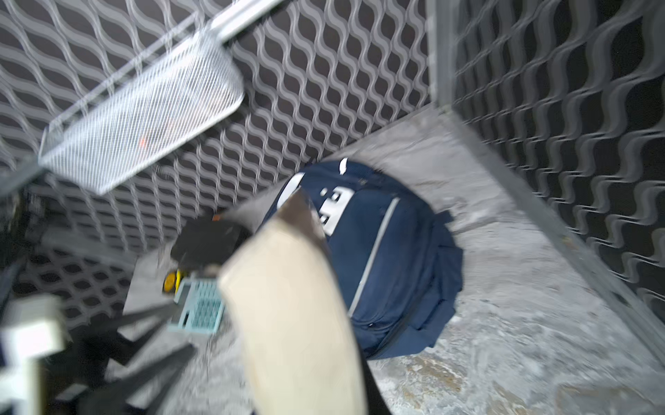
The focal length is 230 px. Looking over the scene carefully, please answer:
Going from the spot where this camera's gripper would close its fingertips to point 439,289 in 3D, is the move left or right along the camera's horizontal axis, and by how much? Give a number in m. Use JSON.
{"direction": "right", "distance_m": 0.209}

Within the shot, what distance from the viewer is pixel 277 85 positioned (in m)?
0.573

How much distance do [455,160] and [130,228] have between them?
1019 millimetres

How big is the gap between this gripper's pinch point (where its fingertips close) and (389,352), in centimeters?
38.4

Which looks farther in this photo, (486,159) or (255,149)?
(255,149)

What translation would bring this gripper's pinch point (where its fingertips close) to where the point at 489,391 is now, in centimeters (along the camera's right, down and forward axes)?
(24.4, 20.7, 24.6)

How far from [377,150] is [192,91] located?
0.468 metres

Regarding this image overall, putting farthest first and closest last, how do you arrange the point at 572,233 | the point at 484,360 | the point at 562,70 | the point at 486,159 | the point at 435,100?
the point at 435,100
the point at 486,159
the point at 572,233
the point at 484,360
the point at 562,70

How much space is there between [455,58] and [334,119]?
1.040 ft

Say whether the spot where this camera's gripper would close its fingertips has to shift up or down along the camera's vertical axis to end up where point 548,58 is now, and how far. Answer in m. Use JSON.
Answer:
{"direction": "up", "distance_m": 0.240}

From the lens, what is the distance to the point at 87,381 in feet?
0.683

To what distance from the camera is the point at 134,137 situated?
470 millimetres

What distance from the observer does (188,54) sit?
0.418m

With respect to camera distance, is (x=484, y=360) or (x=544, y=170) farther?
(x=544, y=170)

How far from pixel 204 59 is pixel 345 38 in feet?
0.996

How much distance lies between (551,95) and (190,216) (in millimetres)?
946

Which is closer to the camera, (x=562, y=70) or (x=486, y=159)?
(x=562, y=70)

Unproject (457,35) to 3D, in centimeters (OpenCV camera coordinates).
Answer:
(29.1, -34.3, 50.4)

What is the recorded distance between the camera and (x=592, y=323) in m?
0.335

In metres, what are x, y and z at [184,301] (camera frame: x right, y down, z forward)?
(-0.376, 0.247, 0.629)

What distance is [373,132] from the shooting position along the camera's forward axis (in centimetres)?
71.6

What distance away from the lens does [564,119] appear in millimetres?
337

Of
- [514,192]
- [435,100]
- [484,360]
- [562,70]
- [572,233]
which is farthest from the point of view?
[435,100]

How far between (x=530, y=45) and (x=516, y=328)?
40.3cm

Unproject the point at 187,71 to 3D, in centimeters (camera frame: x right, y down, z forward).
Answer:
(-24.7, -22.6, 42.4)

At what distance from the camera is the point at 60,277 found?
718 mm

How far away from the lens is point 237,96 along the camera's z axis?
0.465 m
